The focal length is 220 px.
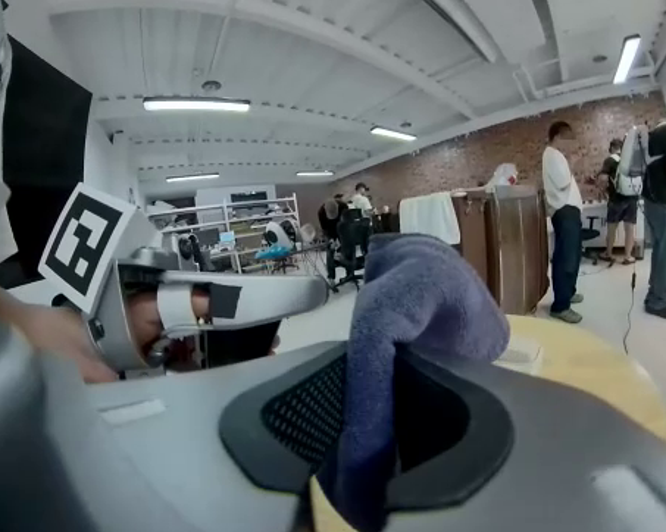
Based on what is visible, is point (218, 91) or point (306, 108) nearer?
point (218, 91)

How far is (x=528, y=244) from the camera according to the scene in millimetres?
1066

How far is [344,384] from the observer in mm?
92

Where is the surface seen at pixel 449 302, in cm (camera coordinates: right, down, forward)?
(5.5, 1.9, 9.7)

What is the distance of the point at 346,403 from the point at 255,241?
207.70 inches

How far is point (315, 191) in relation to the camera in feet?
18.002

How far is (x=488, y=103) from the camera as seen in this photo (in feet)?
8.350

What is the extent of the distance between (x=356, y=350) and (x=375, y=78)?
10.675ft

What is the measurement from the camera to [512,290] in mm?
1006

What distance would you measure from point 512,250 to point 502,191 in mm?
345

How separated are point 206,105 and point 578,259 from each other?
11.873 ft

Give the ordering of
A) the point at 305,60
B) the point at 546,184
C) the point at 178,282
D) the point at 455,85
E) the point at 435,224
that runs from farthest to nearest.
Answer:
the point at 455,85 > the point at 305,60 > the point at 546,184 > the point at 435,224 > the point at 178,282

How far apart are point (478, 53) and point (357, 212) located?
236.4cm

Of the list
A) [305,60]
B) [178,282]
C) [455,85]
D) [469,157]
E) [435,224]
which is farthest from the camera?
[469,157]

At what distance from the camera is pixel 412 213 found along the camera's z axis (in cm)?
99.4

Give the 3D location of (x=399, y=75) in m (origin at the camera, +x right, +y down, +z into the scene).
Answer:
(0.697, -2.211, 1.915)

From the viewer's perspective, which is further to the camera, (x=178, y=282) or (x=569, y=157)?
(x=569, y=157)

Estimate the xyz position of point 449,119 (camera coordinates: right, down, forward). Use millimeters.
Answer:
(2191, -2821, 3296)

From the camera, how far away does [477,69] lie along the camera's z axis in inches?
69.81

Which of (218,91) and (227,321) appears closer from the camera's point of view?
(227,321)

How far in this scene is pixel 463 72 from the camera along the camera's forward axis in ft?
6.178

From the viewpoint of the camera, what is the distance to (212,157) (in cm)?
419.3

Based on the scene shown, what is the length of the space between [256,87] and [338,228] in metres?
2.101
